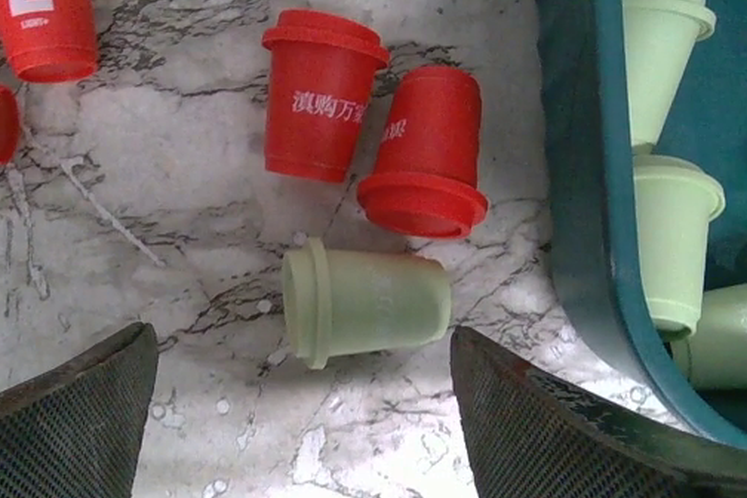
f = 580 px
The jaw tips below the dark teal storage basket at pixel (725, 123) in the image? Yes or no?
Yes.
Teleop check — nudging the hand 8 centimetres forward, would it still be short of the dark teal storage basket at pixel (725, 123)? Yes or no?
No
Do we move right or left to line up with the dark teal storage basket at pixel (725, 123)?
It's right for the dark teal storage basket at pixel (725, 123).
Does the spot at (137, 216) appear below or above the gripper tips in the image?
In the image, the spot at (137, 216) is above the gripper tips.
